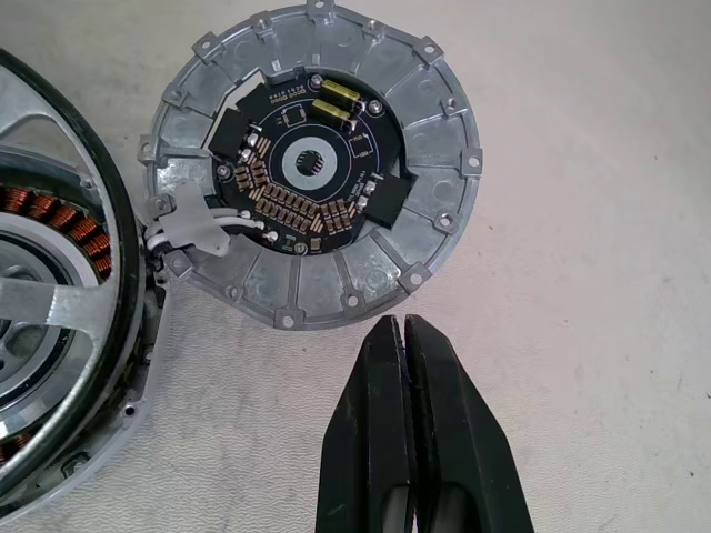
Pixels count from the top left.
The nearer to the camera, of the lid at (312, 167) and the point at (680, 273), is the lid at (312, 167).
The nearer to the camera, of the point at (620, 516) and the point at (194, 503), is the point at (194, 503).
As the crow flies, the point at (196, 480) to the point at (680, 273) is 283mm.
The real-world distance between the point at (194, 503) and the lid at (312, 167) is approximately 99mm.
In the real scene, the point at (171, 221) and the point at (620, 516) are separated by 200mm, point to point.
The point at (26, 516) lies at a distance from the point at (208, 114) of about 113mm.
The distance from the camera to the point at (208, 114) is 118mm.
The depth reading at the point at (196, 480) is 123mm.
